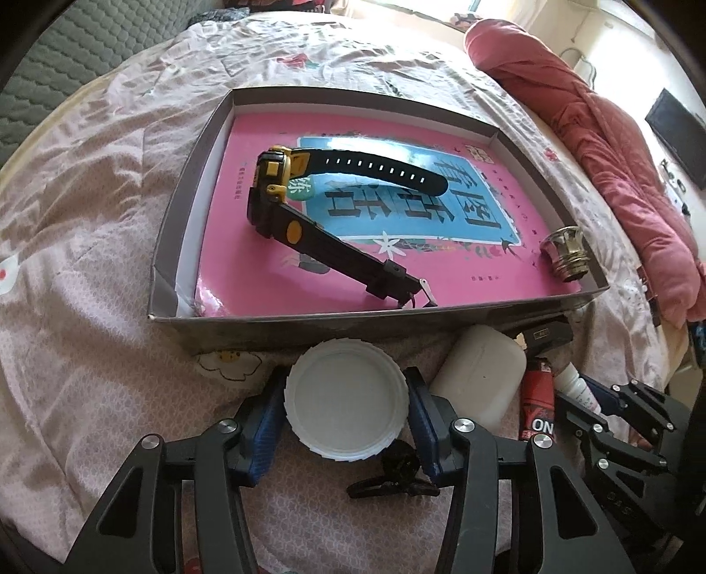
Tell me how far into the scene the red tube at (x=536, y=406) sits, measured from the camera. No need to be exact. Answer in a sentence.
I'd say 13 cm.

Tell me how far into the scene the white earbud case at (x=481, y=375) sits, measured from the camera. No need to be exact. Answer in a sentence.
I'd say 12 cm.

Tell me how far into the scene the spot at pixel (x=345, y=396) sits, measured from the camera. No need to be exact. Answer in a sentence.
I'd say 10 cm.

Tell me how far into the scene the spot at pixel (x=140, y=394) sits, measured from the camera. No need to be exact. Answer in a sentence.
I'd say 9 cm.

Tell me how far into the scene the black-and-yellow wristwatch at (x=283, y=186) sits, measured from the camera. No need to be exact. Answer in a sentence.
I'd say 11 cm.

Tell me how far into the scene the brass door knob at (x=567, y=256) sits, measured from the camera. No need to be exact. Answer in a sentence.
I'd say 15 cm.

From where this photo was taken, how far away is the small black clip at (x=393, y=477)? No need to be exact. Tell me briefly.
10 cm from the camera.

